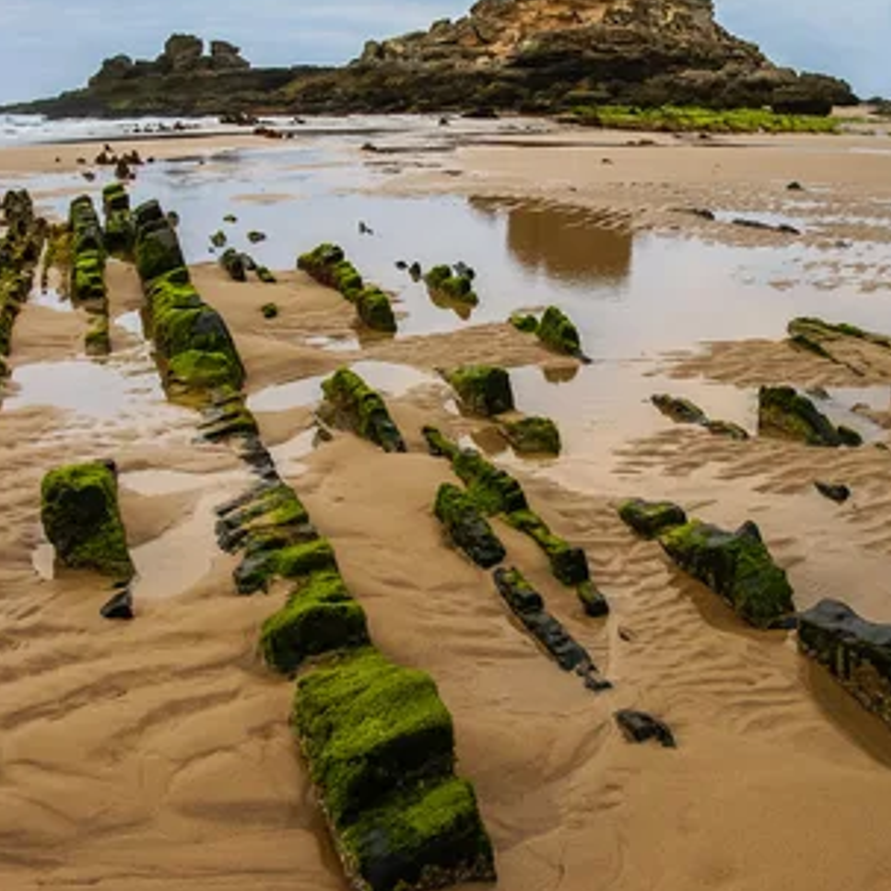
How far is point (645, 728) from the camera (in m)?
4.730
